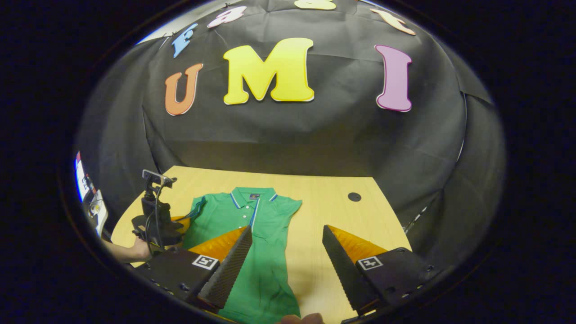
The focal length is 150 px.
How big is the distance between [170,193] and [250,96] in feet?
1.855

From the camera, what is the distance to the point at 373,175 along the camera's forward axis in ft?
1.853

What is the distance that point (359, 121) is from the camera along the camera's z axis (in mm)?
423

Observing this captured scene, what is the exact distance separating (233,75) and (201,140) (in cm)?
36.1

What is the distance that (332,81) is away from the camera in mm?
359

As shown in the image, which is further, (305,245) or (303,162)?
(303,162)

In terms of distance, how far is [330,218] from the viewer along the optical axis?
425mm

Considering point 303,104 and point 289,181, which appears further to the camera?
point 289,181

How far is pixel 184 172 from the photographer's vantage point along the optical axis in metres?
0.665

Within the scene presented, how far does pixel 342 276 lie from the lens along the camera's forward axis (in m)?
0.080

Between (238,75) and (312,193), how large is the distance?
1.874 ft

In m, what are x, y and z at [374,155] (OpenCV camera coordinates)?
(0.344, -0.088, 0.494)

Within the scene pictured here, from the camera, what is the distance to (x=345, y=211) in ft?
1.455

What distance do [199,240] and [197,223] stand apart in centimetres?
7.2

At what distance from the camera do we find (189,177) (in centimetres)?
62.6

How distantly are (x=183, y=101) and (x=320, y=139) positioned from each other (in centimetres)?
66.6

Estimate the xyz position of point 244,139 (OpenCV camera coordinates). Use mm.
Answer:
(-162, -163, 549)

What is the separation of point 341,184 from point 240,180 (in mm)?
421

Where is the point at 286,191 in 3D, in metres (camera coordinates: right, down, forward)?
(0.005, 0.064, 0.544)

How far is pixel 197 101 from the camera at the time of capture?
1.601 feet

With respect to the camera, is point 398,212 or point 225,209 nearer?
point 225,209
